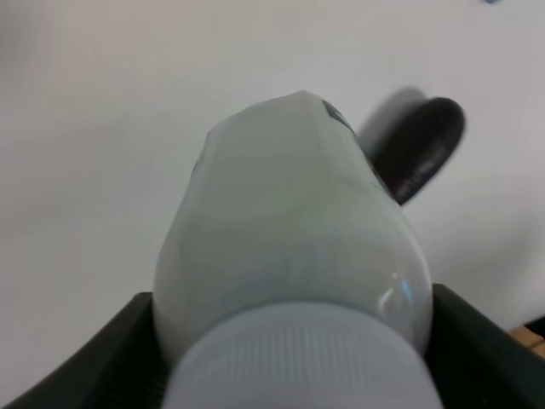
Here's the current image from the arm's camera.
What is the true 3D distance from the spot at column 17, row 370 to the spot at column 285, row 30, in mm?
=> 278 millimetres
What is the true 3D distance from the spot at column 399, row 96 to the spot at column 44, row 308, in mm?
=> 286 millimetres
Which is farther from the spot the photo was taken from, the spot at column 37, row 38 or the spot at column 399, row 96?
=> the spot at column 399, row 96
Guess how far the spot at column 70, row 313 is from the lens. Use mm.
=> 338 millimetres
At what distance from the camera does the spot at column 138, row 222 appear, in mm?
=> 338 millimetres
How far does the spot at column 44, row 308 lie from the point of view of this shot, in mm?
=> 330 millimetres
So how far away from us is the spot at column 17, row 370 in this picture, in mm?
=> 334 millimetres
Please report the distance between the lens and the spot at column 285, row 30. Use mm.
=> 339 millimetres
